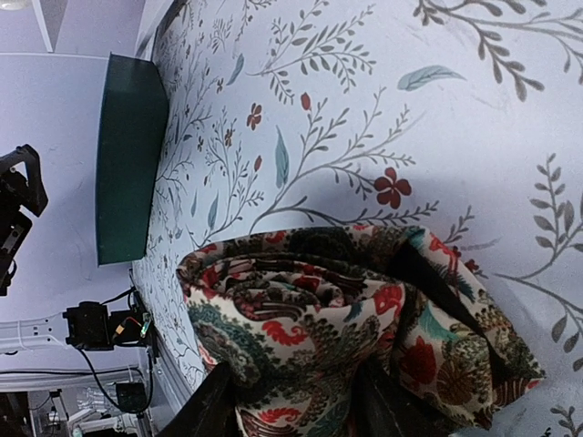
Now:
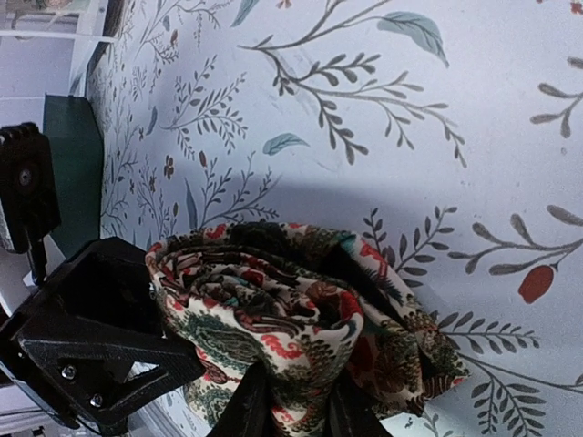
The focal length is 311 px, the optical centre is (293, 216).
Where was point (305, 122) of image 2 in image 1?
[460, 53]
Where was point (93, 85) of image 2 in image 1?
[161, 49]
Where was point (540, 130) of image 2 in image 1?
out of view
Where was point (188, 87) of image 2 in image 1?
[290, 28]
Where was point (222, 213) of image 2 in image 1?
[329, 163]
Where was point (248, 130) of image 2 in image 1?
[376, 64]
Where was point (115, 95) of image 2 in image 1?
[188, 52]
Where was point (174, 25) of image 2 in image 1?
out of view
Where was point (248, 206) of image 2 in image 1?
[369, 152]
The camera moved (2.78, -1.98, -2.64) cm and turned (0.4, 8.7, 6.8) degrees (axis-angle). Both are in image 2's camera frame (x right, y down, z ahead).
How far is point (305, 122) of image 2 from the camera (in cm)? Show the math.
Match in image 1: (460, 53)
Lens distortion: too large to triangulate
Depth ≈ 10.9 cm
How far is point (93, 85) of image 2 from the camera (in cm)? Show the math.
Match in image 1: (161, 49)
Lens distortion: too large to triangulate
Depth ≈ 41.7 cm
